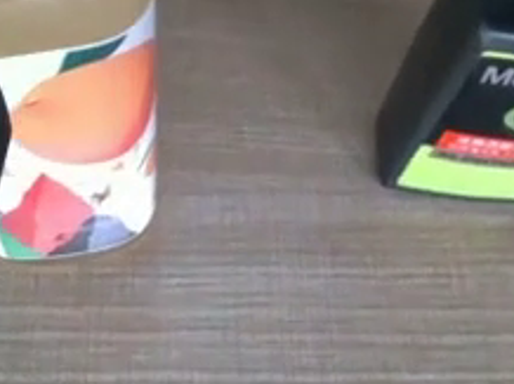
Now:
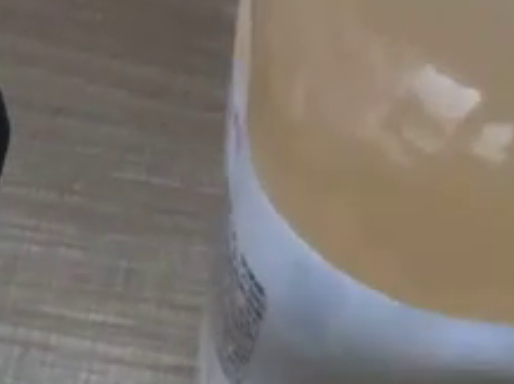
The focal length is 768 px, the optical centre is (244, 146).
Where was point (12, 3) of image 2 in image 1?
out of view
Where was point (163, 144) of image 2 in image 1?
out of view
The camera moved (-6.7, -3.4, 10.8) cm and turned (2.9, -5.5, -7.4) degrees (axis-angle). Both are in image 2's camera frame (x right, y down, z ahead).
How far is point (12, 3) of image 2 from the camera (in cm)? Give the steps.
Match in image 1: out of view, so can't triangulate
Estimated depth ≈ 21.6 cm
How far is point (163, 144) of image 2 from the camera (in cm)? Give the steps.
Match in image 1: out of view, so can't triangulate
Estimated depth ≈ 19.9 cm
